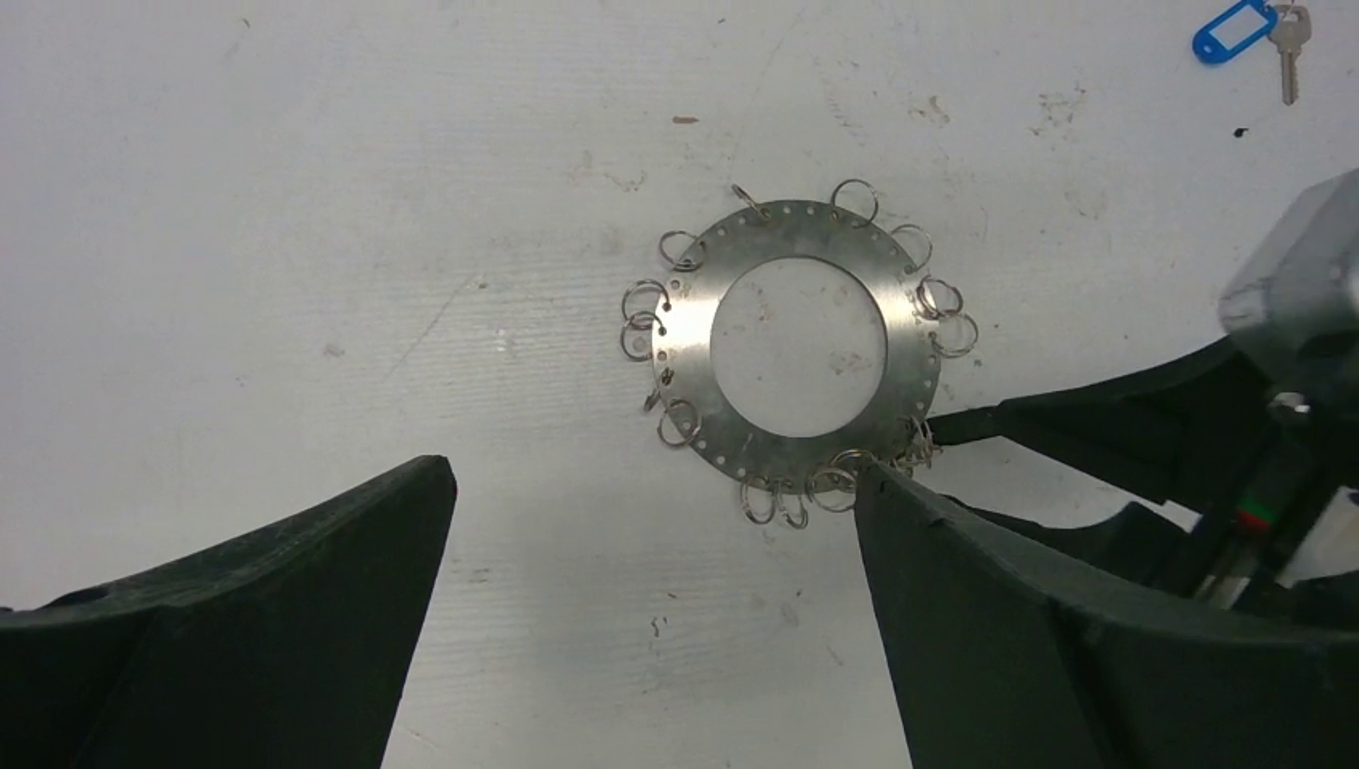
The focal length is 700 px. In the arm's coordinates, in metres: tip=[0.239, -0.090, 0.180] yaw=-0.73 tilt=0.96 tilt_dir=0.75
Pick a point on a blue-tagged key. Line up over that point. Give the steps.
Blue-tagged key: at (1242, 31)
Where the gripper would land: (622, 455)
Error right in the picture ≈ 0.325 m
Error up in the picture ≈ 0.223 m
Picture right, in the arm's axes = (cos(yaw), sin(yaw)) = (cos(-0.73), sin(-0.73)) = (0.745, -0.667)
Picture up, in the arm's axes = (-sin(yaw), cos(yaw)) = (0.667, 0.745)
Move = error right × picture right + error up × picture up = 0.325 × (0.745, -0.667) + 0.223 × (0.667, 0.745) = (0.391, -0.051) m
Goal = tip + move = (0.239, -0.090) + (0.391, -0.051) = (0.630, -0.141) m
Distance to move = √(0.391² + (-0.051)²) = 0.394 m
Lined up to begin with (within 0.02 m)? 0.394 ≥ 0.02, so no
